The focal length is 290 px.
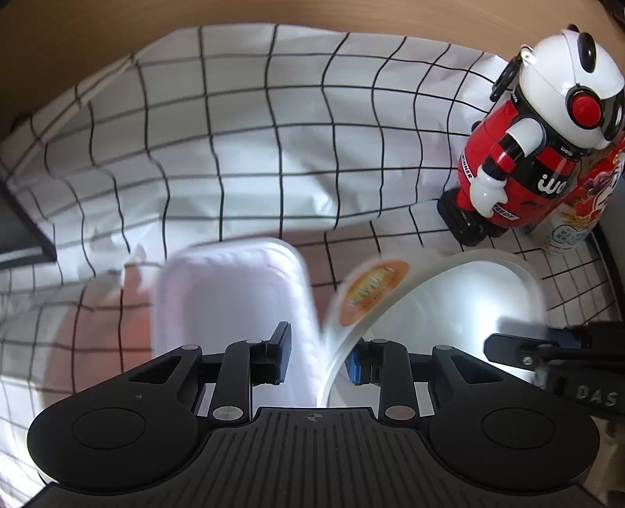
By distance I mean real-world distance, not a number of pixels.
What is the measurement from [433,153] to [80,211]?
352 mm

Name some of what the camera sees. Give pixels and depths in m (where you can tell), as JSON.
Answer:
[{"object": "white round bowl", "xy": [449, 305], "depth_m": 0.178}, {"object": "white rectangular dish", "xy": [234, 305], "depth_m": 0.231}, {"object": "wrinkled white grid cloth", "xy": [254, 136], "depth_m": 0.199}, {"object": "wooden table", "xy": [116, 23]}, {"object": "orange sticker", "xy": [371, 293]}]

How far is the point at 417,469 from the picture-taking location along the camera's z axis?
0.042 meters

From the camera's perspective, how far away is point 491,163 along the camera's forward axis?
0.584ft

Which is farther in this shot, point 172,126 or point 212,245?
point 212,245

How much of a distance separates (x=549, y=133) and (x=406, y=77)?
13.6 cm

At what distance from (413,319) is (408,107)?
19.9 cm

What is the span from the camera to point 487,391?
61mm

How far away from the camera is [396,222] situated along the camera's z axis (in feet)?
0.939

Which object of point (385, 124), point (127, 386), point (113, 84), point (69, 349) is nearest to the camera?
point (127, 386)

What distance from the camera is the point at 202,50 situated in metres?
0.153

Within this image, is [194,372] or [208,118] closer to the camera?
[194,372]

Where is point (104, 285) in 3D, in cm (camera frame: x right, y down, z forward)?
(-18.6, 2.5, 21.1)

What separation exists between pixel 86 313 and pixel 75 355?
3.9 centimetres

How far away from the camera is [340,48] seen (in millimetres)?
175

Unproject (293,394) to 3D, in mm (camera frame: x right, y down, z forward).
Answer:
(-16, 105, 206)

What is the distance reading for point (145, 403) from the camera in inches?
2.24

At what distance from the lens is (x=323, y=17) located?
15.8cm
